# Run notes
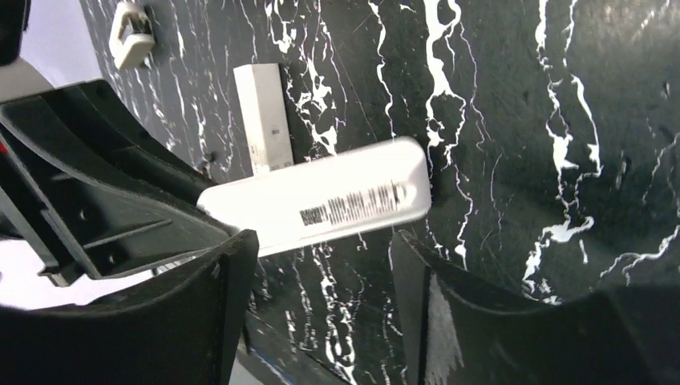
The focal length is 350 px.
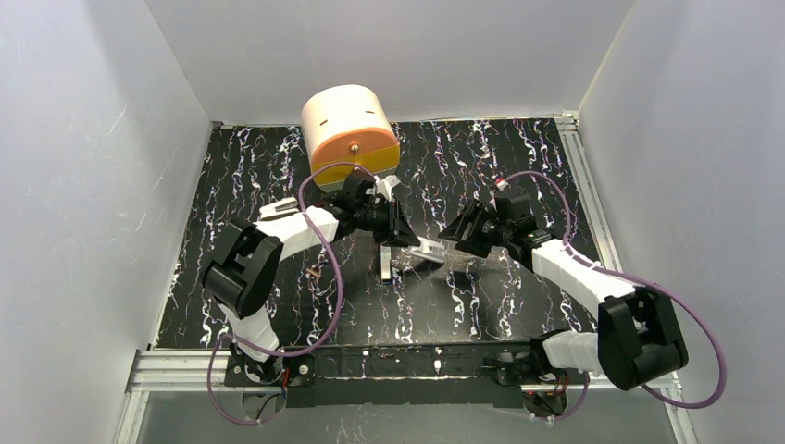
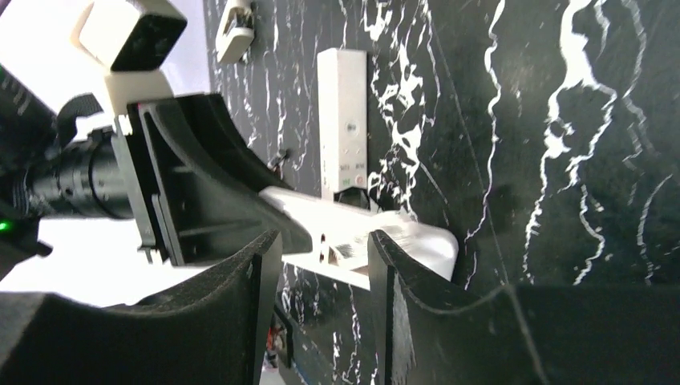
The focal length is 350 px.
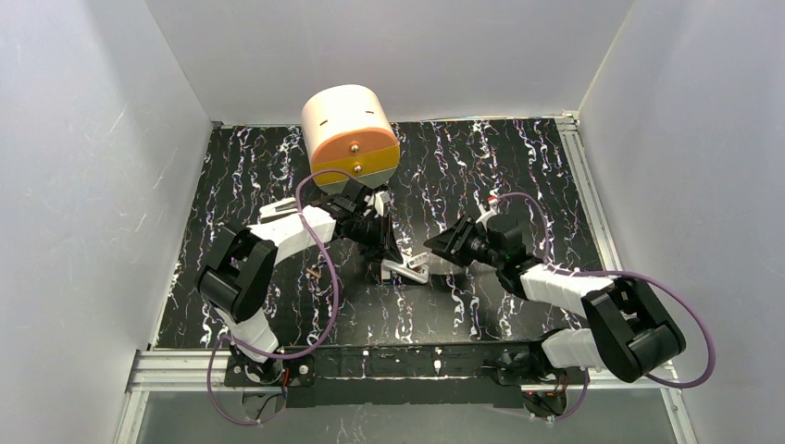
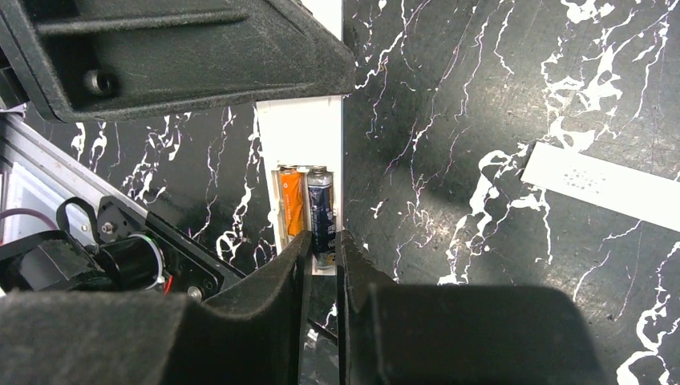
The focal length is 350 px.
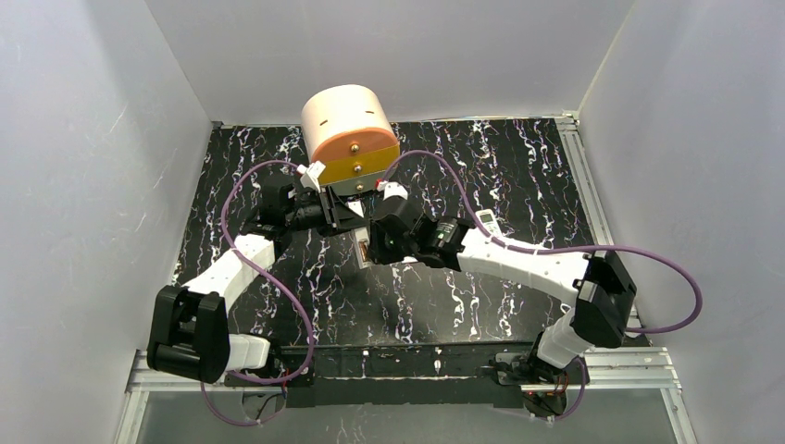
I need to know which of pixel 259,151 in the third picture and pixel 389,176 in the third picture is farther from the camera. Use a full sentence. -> As for pixel 259,151 in the third picture and pixel 389,176 in the third picture, the farther away is pixel 259,151 in the third picture.
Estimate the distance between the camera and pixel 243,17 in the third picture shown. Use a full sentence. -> The estimated depth of pixel 243,17 in the third picture shown from the camera is 44 cm.
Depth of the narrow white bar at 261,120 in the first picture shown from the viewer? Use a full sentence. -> From where the picture was taken, the narrow white bar at 261,120 in the first picture shown is about 27 cm away.
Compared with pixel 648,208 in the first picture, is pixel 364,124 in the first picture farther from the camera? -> Yes
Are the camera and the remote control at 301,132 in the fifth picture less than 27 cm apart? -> Yes
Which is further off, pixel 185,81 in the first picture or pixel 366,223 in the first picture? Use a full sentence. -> Comparing pixel 366,223 in the first picture and pixel 185,81 in the first picture, the more distant object is pixel 185,81 in the first picture.
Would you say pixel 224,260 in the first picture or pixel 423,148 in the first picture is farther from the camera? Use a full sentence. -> Of pixel 224,260 in the first picture and pixel 423,148 in the first picture, the camera is farther from pixel 423,148 in the first picture.
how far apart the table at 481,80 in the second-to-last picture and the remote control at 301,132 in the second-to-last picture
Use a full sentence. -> As the crow flies, the table at 481,80 in the second-to-last picture to the remote control at 301,132 in the second-to-last picture is 18 cm.
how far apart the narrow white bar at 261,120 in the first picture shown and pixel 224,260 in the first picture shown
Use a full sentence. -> The Euclidean distance from the narrow white bar at 261,120 in the first picture shown to pixel 224,260 in the first picture shown measures 19 cm.
